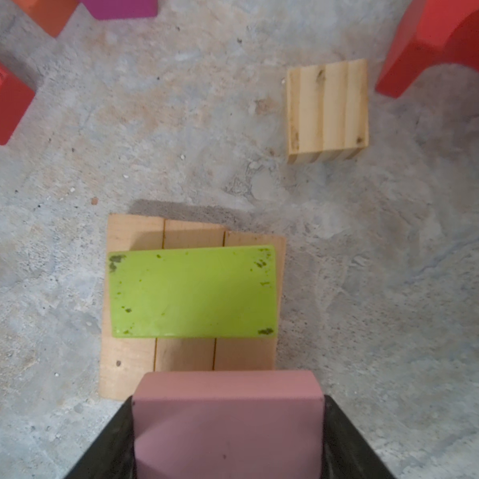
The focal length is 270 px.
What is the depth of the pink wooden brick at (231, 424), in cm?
8.5
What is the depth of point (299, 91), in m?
0.101
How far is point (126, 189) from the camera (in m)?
0.126
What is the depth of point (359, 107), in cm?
9.9
